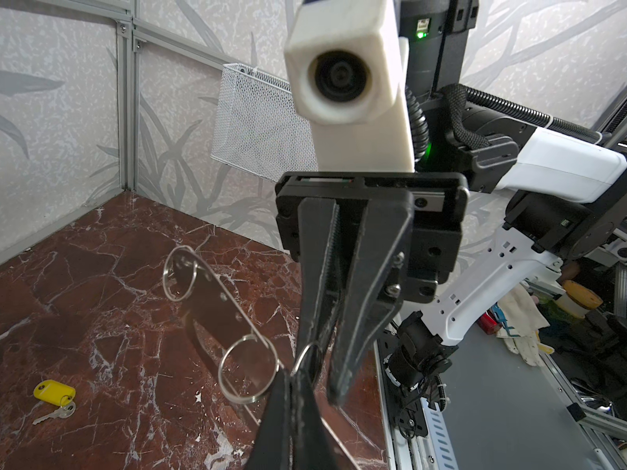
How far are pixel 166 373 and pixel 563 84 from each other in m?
0.894

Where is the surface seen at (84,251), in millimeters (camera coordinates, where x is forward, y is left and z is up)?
(488, 457, -31)

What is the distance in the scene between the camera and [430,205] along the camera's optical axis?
138 millimetres

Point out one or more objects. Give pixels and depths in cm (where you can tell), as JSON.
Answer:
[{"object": "small ring", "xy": [307, 357]}, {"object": "keys", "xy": [55, 392], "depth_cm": 31.5}]

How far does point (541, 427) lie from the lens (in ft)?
1.989

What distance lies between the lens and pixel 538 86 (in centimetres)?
57.8

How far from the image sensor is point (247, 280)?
60.3 cm

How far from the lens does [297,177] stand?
0.162 metres

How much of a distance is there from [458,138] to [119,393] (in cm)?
48.6

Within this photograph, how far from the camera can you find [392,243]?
0.117 meters

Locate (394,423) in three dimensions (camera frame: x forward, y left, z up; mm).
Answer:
(475, -139, -308)

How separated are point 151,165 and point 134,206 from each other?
0.438ft

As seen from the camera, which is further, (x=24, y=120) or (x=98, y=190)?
(x=98, y=190)

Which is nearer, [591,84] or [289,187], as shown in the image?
[289,187]

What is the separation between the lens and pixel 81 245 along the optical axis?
0.496 meters

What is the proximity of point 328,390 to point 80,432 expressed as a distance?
0.399 meters

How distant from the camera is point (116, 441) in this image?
309 millimetres

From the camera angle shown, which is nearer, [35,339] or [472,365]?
[35,339]
